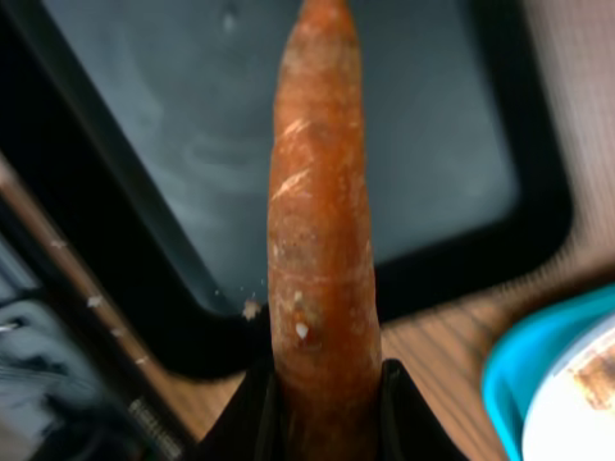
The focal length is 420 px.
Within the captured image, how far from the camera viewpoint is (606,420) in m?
0.216

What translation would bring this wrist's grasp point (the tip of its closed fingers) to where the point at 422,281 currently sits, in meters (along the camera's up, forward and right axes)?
(0.009, 0.108, 0.053)

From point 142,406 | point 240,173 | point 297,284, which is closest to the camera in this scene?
point 297,284

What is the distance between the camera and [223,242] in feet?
0.687

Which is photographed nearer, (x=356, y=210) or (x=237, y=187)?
(x=356, y=210)

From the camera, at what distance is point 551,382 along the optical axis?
19.6 centimetres

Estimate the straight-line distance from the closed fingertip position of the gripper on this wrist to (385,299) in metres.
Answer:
0.119

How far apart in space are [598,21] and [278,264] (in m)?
0.161

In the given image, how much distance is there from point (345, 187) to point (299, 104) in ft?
0.064

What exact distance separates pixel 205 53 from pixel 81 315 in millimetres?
147

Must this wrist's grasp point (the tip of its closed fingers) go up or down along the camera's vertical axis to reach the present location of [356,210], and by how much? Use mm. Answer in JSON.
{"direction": "up", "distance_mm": 38}

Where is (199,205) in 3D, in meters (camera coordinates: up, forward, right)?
(0.012, 0.203, -0.052)

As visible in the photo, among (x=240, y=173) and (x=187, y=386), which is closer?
(x=240, y=173)

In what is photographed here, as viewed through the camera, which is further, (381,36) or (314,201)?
(381,36)

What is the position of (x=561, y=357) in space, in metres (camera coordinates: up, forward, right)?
(-0.061, 0.191, 0.122)

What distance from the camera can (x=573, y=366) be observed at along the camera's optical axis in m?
0.195

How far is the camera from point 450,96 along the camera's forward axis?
0.551ft

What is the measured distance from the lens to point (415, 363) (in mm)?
223

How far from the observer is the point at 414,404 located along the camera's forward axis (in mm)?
70

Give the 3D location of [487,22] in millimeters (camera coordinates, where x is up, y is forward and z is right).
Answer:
(80, 157, 70)

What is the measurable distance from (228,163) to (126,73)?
56 millimetres

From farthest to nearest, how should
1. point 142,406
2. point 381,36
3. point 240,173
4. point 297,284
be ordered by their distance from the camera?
1. point 142,406
2. point 240,173
3. point 381,36
4. point 297,284

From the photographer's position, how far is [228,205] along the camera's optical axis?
20.1 centimetres

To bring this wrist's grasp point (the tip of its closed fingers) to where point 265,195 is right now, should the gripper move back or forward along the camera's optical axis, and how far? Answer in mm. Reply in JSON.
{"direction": "forward", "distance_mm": 101}

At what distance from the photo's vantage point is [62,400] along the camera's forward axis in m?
0.229

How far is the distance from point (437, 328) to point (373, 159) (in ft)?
0.315

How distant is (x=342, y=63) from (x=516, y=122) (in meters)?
0.117
